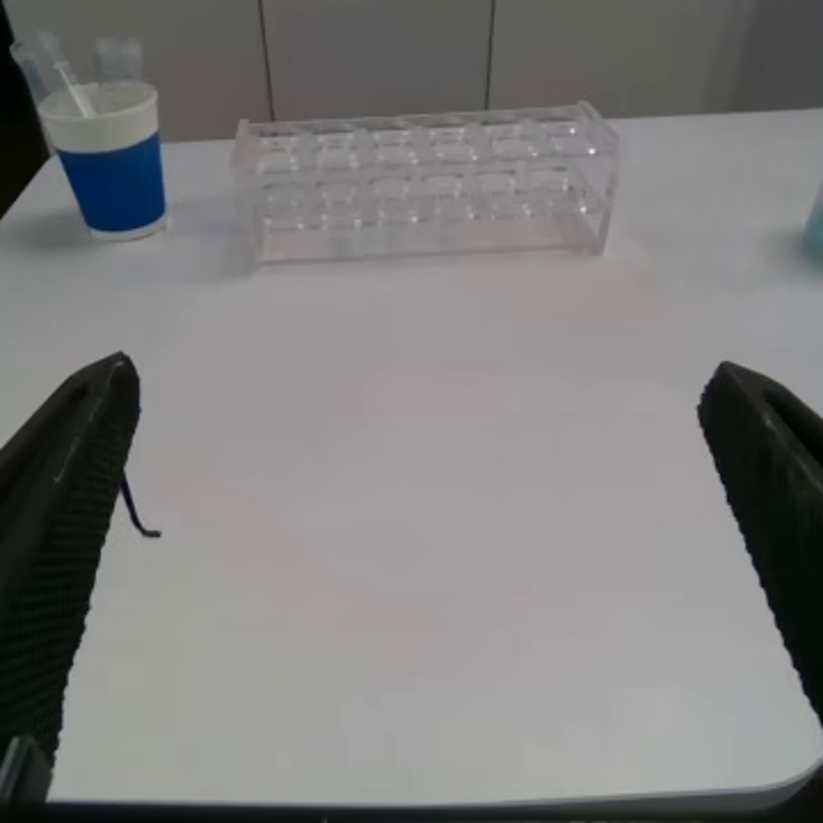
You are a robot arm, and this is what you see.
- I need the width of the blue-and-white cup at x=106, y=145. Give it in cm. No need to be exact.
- ~6 centimeters.
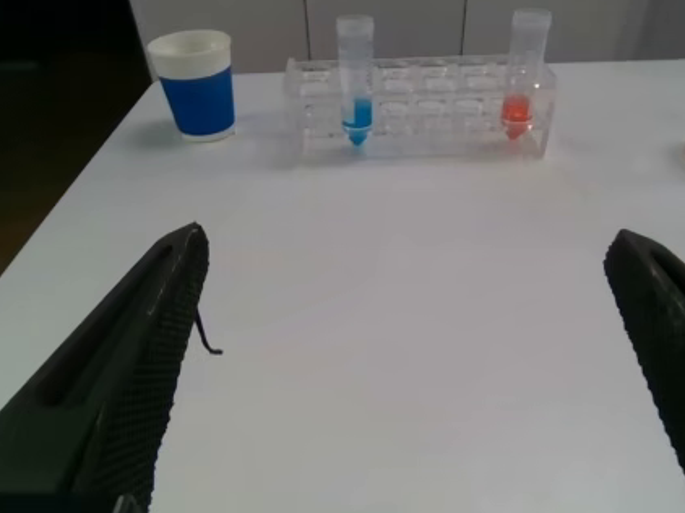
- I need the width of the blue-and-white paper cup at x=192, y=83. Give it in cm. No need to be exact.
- ~6 centimeters.
